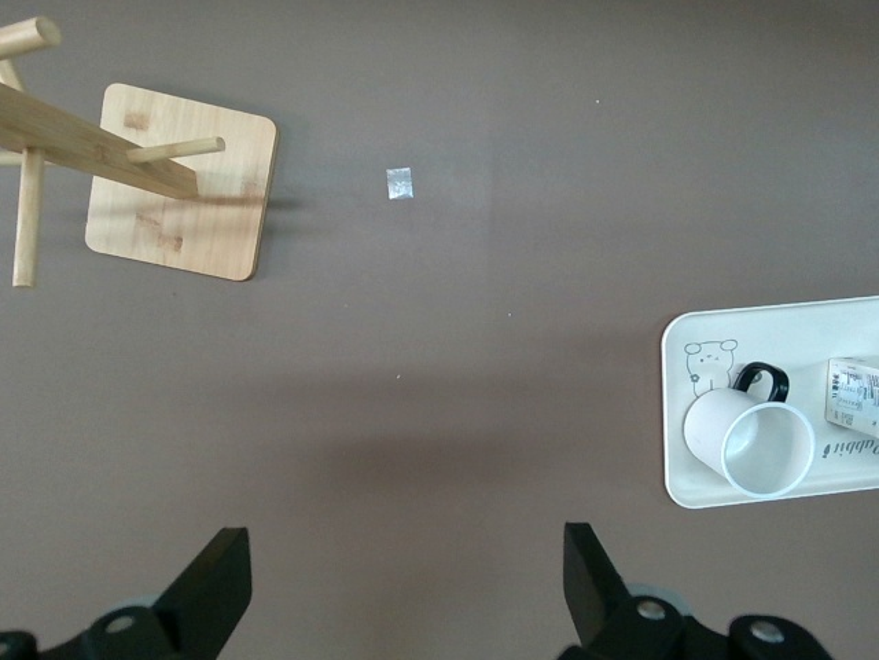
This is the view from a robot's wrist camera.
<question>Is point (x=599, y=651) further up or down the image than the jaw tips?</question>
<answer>down</answer>
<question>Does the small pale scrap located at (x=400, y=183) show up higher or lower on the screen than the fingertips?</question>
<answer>higher</answer>
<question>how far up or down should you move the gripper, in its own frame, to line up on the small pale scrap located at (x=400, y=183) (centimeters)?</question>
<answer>18.1cm up</answer>
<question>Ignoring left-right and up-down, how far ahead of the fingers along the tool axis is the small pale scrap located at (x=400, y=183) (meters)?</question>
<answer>around 0.381m</answer>
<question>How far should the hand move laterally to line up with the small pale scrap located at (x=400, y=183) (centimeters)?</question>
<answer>3.3cm left</answer>
